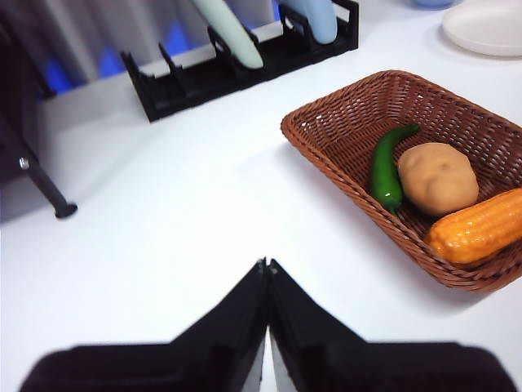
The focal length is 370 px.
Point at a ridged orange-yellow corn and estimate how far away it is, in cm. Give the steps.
Position in the image: (478, 230)
Edge pixels: (470, 206), (490, 258)
Apparent size = sqrt((490 - 470)**2 + (258 - 206)**2) = 56 px
Real size ~ 4.6 cm
Distance = focal length * real size / apparent size = 370 * 4.6 / 56 = 30.4 cm
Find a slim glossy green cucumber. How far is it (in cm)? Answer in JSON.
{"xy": [387, 171], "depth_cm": 39.5}
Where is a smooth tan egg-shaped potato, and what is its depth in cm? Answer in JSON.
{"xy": [436, 178], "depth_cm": 34.1}
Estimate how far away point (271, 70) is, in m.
0.647
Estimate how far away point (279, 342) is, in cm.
9.7
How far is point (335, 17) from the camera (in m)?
0.618
